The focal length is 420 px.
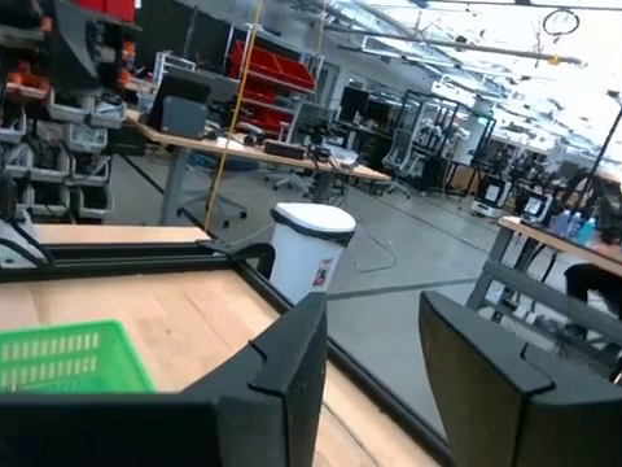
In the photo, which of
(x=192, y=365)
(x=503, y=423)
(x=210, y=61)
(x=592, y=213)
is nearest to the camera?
(x=503, y=423)

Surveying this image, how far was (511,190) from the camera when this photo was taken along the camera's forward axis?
5.100m

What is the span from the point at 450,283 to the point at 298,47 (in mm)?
3509

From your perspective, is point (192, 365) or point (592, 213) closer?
point (192, 365)

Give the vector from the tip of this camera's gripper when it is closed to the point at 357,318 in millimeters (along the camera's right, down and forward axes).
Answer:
(262, 487, 2388)

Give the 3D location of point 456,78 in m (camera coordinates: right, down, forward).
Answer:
(1.846, -1.955, 5.213)

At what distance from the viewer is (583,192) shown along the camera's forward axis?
2309 millimetres

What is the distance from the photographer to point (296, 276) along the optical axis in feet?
6.943

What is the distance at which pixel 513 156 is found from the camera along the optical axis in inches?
197.87

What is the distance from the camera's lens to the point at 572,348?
2377 millimetres

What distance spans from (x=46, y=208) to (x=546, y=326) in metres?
2.790

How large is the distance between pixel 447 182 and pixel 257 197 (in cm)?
273.0

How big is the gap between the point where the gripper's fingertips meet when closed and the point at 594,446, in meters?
0.066

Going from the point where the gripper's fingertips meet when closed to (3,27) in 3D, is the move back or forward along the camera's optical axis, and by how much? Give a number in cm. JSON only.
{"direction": "forward", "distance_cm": 19.5}

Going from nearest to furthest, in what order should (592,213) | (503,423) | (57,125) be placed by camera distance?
(503,423), (57,125), (592,213)

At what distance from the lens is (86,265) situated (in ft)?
1.957

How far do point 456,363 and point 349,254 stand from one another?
3430 millimetres

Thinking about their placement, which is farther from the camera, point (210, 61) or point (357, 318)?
point (210, 61)

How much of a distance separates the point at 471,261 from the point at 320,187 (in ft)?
6.528

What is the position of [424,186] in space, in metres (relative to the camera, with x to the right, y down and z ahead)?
(1.539, -0.639, 5.613)

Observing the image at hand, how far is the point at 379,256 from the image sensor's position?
364.4 centimetres

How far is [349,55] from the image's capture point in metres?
5.347

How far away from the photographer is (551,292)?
234.3 centimetres

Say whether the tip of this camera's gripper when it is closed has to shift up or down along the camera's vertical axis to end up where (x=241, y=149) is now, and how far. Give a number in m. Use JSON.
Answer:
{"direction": "up", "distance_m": 0.488}

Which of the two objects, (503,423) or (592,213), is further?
(592,213)

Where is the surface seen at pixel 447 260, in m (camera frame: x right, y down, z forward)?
(1.343, 0.260, 4.053)

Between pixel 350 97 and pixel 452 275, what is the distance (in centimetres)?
278.4
